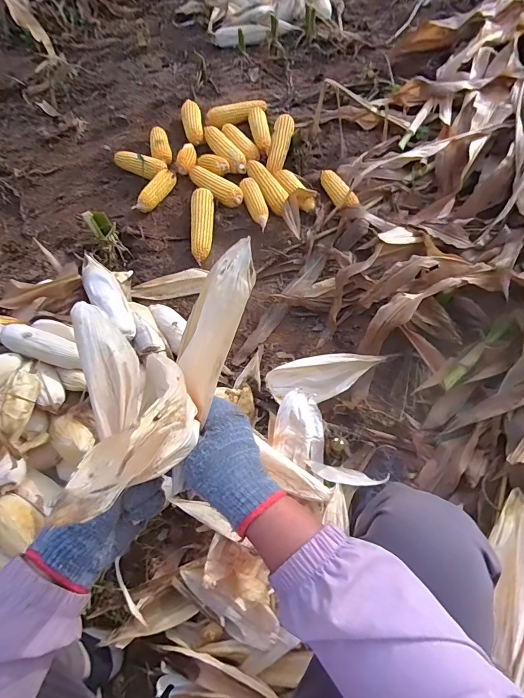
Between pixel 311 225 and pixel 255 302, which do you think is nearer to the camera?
pixel 255 302

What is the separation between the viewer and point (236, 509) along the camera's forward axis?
0.317 m

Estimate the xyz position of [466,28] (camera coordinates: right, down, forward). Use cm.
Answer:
(78.2, -122.6, 149.8)

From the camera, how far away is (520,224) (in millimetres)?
980

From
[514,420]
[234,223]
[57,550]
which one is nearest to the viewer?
[57,550]

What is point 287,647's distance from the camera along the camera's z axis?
620 millimetres

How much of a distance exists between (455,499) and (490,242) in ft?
2.070

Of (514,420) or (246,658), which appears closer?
(246,658)

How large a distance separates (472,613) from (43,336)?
2.862ft

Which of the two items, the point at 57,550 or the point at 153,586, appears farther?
the point at 153,586

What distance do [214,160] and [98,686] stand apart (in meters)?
1.312

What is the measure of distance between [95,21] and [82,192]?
149.8 centimetres

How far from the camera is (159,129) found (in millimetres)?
1329

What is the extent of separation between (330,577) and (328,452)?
0.533 m

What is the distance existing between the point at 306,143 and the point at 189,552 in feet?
4.070

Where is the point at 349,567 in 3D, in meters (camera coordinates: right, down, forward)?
(0.066, 0.166, 0.282)

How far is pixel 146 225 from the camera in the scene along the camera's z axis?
1105mm

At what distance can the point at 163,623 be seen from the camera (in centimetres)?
66.8

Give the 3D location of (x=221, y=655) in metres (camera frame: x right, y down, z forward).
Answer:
(-0.071, 0.540, 0.647)

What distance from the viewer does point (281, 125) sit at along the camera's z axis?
1.257m

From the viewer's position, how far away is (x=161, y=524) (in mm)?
761

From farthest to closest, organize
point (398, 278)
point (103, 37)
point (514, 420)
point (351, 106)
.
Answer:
point (103, 37) > point (351, 106) > point (398, 278) > point (514, 420)

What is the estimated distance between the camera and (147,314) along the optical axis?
979 mm
